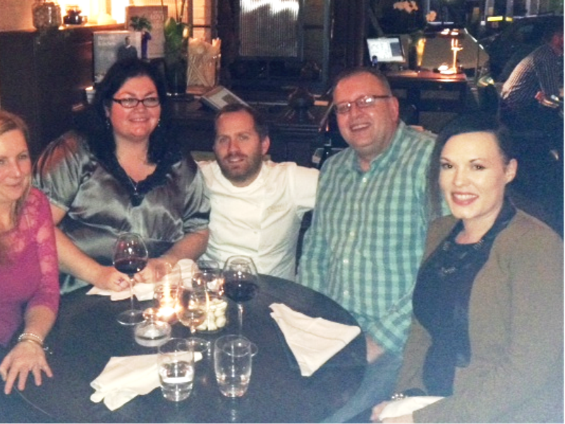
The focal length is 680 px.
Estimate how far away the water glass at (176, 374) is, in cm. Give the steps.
Opposite edges: (175, 337), (177, 402)
True size: about 13.4 cm
Size in the image = sqrt((177 - 175)^2 + (402 - 337)^2) = 65 px
Depth = focal length * true size / size in the image = 680 * 13.4 / 65 = 140.2 cm
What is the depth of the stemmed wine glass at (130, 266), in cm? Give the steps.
Opposite edges: (132, 232), (124, 325)
True size: about 25.7 cm
Size in the image = sqrt((132 - 124)^2 + (325 - 232)^2) = 93 px
Depth = focal length * true size / size in the image = 680 * 25.7 / 93 = 187.9 cm
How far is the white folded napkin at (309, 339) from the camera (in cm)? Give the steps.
Opposite edges: (274, 303), (311, 376)
True size: about 19.7 cm
Size in the image = sqrt((311 - 274)^2 + (376 - 303)^2) = 82 px
Depth = focal length * true size / size in the image = 680 * 19.7 / 82 = 163.4 cm
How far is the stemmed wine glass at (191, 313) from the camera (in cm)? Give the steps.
Opposite edges: (195, 274), (200, 352)
True size: about 19.6 cm
Size in the image = sqrt((200 - 195)^2 + (352 - 274)^2) = 78 px
Depth = focal length * true size / size in the image = 680 * 19.6 / 78 = 170.9 cm
